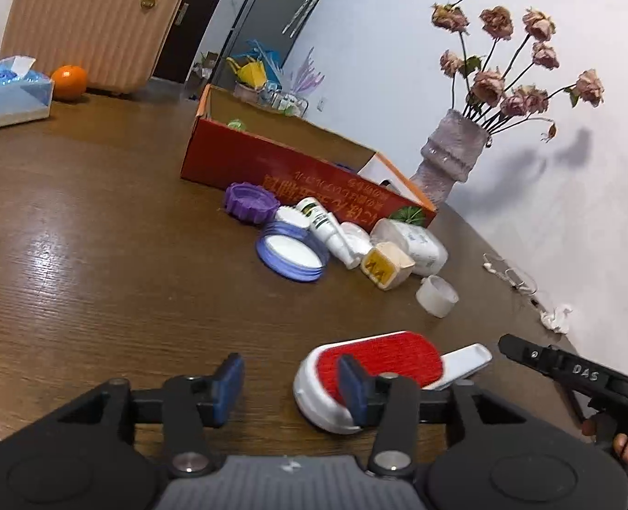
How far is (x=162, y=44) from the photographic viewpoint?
47.2 centimetres

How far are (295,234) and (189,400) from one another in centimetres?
26.0

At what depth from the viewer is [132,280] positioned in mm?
201

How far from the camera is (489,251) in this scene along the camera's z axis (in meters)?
0.772

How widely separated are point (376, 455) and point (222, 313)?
175 millimetres

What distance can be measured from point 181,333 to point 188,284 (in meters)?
0.045

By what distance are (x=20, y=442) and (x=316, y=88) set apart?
7.537 feet

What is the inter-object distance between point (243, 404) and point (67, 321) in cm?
10.9

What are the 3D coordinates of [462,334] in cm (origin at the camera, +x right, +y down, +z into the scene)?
(16.9, 8.7, 35.9)

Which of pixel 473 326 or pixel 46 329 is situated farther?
pixel 473 326

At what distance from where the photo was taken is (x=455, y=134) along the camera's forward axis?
28.30 inches

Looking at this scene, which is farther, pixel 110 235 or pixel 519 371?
pixel 519 371

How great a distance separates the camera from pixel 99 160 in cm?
29.6

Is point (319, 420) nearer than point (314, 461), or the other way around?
point (314, 461)

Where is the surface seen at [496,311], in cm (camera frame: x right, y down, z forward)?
(28.3, 8.2, 47.6)

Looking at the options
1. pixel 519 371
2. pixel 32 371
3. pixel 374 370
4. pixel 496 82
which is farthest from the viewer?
pixel 496 82

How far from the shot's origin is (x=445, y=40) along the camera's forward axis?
1123 millimetres

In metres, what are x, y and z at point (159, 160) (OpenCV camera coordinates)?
(-0.172, -0.109, 0.353)

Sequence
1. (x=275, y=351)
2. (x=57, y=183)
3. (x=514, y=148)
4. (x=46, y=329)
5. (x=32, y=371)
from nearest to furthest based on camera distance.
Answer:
(x=32, y=371)
(x=46, y=329)
(x=275, y=351)
(x=57, y=183)
(x=514, y=148)

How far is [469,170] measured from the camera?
2.495 feet

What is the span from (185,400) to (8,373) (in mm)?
116

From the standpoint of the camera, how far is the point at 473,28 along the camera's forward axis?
3.201 ft

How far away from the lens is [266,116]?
20.86 inches
